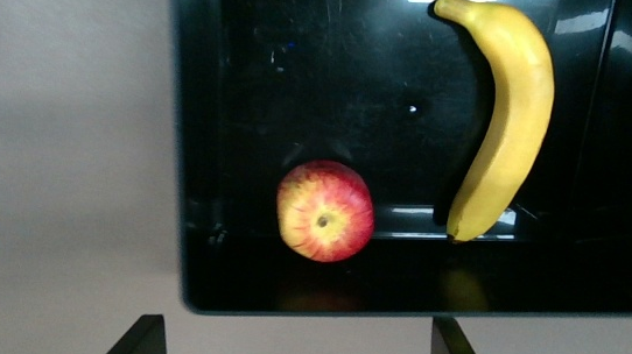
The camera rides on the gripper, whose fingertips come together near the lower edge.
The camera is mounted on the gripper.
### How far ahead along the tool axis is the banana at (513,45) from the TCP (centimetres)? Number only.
16.1

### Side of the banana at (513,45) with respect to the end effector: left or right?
right

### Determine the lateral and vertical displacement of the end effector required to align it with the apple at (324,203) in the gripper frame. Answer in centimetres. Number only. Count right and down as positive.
0.9, -2.7

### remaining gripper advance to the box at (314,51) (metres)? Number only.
0.189

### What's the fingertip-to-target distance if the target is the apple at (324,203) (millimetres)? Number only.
149

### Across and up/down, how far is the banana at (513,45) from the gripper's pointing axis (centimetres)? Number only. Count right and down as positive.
14.0, -13.5

